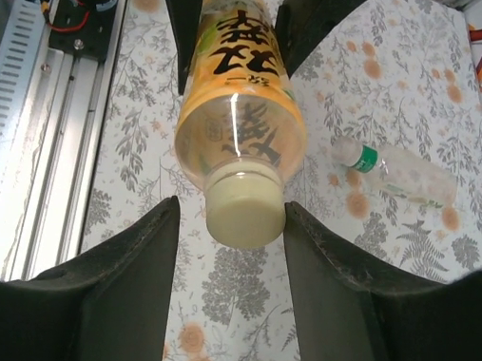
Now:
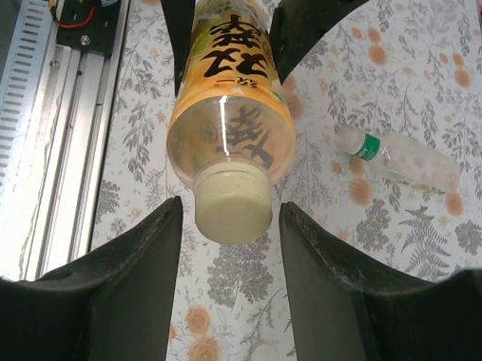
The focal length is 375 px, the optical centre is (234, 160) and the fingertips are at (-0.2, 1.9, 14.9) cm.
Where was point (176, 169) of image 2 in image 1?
[184, 168]
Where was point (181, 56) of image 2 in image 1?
[185, 53]
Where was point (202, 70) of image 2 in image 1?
[212, 67]
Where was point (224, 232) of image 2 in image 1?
[237, 236]
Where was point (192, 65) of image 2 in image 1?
[199, 61]
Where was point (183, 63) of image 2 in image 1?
[189, 59]
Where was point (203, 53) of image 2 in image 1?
[211, 49]
